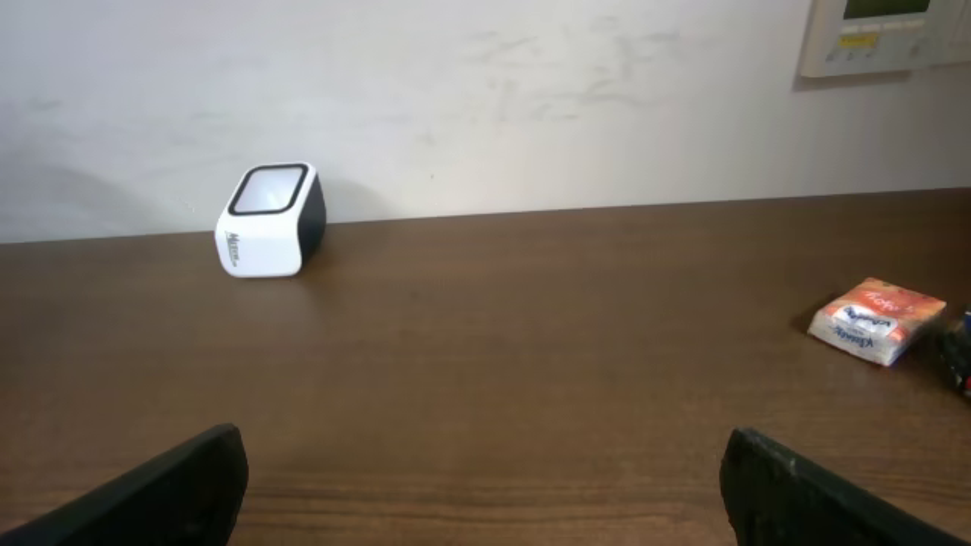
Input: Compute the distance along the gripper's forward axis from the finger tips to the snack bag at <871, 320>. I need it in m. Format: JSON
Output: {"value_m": 0.229}
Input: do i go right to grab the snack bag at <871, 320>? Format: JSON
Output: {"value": true}
